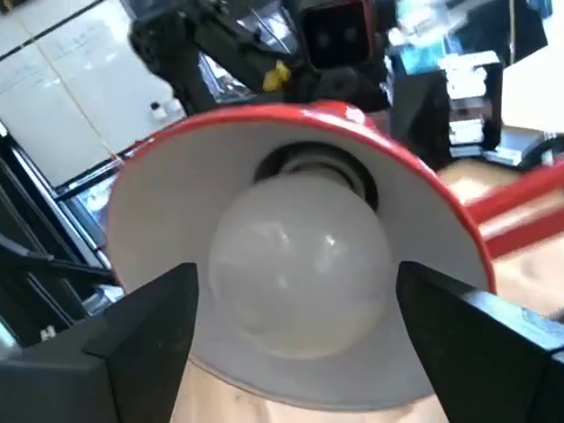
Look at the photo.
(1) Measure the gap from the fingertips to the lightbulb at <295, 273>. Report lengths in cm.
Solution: about 0.4 cm
